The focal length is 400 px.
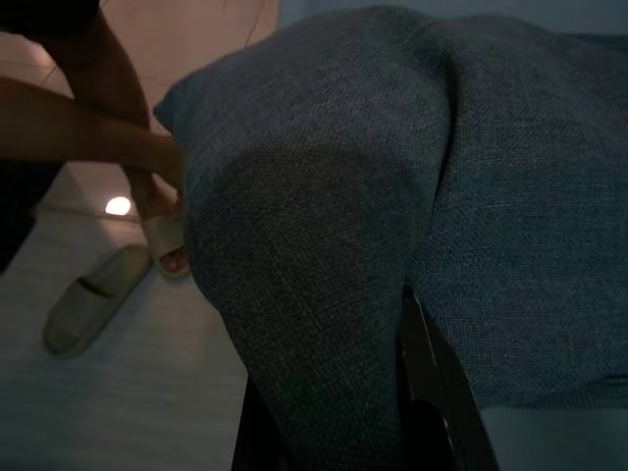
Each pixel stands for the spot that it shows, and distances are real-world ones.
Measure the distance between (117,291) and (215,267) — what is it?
2.760ft

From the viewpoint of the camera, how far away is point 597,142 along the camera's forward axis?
10.8 cm

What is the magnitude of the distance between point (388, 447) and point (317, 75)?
8.8 centimetres

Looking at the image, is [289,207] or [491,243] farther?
[491,243]

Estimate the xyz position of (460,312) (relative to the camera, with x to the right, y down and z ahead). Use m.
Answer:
(0.036, 0.020, 0.101)

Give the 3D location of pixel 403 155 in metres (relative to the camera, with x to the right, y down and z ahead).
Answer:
(0.019, -0.017, 0.090)

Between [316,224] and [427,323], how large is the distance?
0.033 metres

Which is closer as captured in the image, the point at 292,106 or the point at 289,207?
the point at 289,207

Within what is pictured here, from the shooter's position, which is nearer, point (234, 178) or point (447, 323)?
point (234, 178)

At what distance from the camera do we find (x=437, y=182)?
0.330 feet

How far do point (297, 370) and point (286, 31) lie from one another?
4.81 inches

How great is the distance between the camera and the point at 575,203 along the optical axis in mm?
104

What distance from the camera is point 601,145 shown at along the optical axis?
0.108 meters

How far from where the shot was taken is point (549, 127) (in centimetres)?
10.5

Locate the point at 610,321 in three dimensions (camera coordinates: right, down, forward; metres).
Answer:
(0.076, 0.023, 0.103)

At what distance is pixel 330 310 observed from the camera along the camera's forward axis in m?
0.063

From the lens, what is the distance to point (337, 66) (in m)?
0.108

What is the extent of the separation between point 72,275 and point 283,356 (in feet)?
3.121

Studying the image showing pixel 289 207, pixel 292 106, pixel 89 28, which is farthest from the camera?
pixel 89 28

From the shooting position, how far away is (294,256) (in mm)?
67

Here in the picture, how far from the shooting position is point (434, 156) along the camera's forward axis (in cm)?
9.8

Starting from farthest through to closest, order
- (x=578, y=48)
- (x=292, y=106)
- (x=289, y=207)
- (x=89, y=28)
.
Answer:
1. (x=89, y=28)
2. (x=578, y=48)
3. (x=292, y=106)
4. (x=289, y=207)

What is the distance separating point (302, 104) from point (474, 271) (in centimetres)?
6.0
